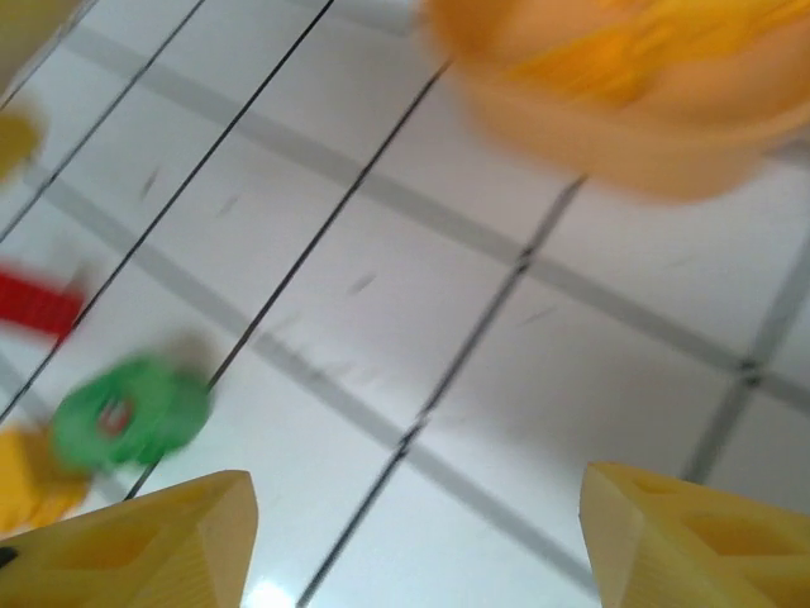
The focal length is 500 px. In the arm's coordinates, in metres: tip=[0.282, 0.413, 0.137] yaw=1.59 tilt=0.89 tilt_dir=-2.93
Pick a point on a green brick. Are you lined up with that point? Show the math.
Green brick: pixel (128, 411)
Going straight down, the gripper lands at: (486, 509)
Offset right in the picture ≈ -0.152 m
Offset up in the picture ≈ 0.043 m
Picture right, in the arm's axes = (cos(yaw), sin(yaw)) = (cos(1.59), sin(1.59)) = (-0.019, 1.000)
Picture up, in the arm's axes = (-sin(yaw), cos(yaw)) = (-1.000, -0.019)
Move = offset right · picture right + offset up · picture up = -0.152 · (-0.019, 1.000) + 0.043 · (-1.000, -0.019) = (-0.040, -0.153) m
Target = tip + move = (0.282, 0.413) + (-0.040, -0.153) = (0.242, 0.260) m
Distance to move = √((-0.040)² + (-0.153)²) = 0.158 m
Lined up (within 0.02 m)? 0.158 ≥ 0.02, so no
